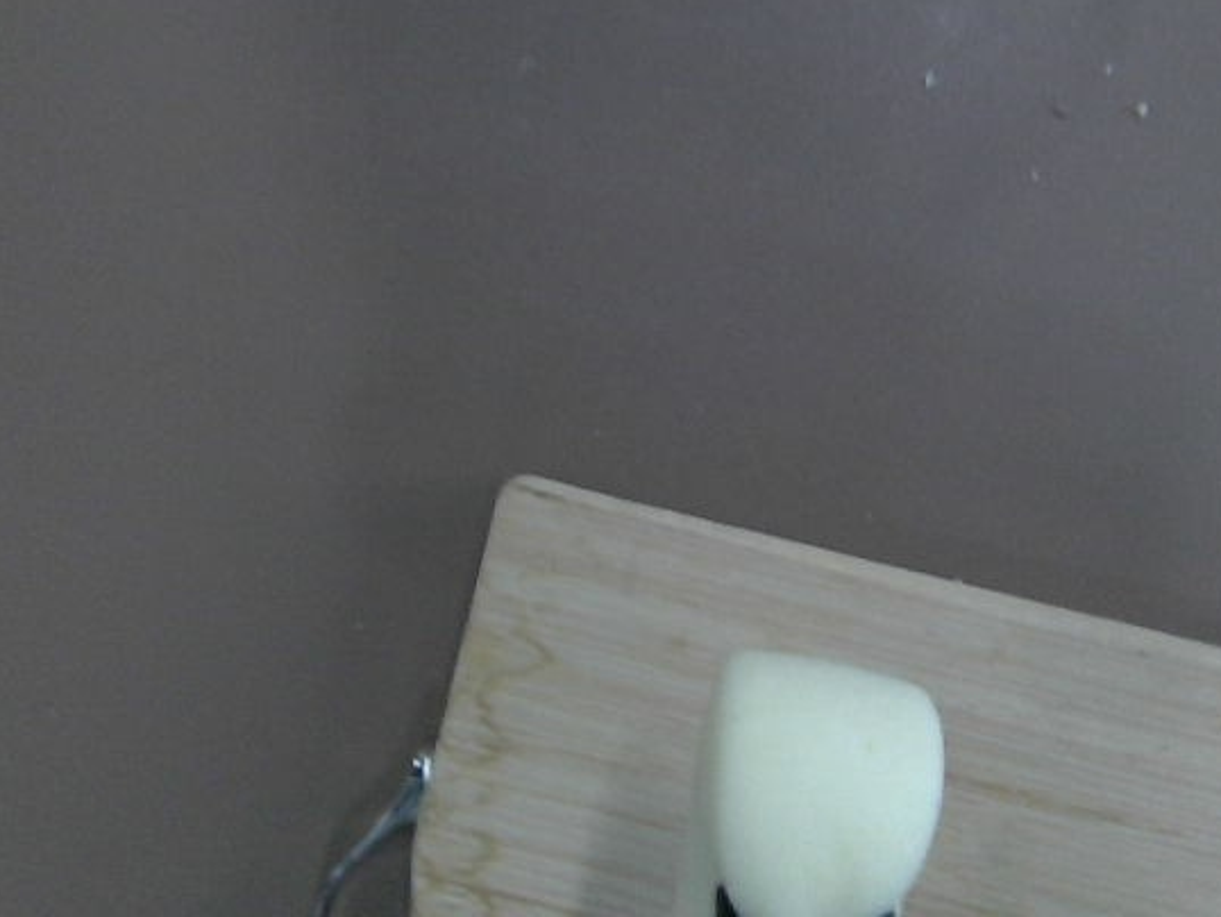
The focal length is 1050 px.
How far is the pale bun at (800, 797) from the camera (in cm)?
15.1
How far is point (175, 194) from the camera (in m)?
0.248
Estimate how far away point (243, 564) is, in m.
0.244
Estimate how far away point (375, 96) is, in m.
0.250
